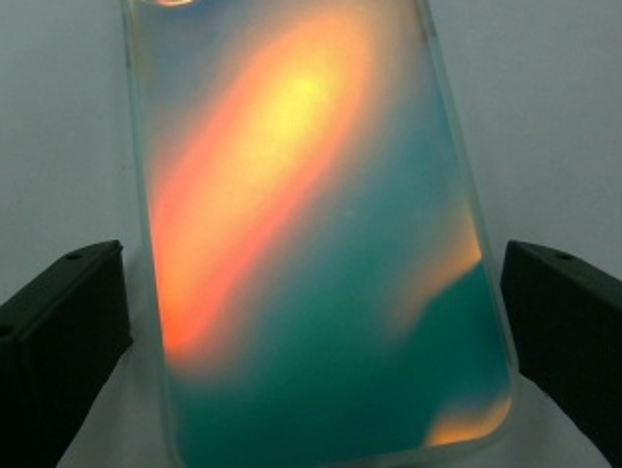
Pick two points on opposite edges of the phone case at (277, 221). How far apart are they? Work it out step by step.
Physical span ≈ 8.0 cm
Opposite edges: (150, 239), (474, 194)
Span in pixels = √((474 - 150)² + (239 - 194)²) = 327 px
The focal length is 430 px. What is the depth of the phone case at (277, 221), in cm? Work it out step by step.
Distance from the camera = focal length × physical span / span in pixels = 430 × 8.0 / 327 = 10.5 cm
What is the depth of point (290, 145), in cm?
10.9
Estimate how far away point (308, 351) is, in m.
0.087
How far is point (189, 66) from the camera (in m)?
0.116
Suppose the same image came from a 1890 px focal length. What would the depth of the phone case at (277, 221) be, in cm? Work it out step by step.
Distance from the camera = focal length × physical span / span in pixels = 1890 × 8.0 / 327 = 46.2 cm
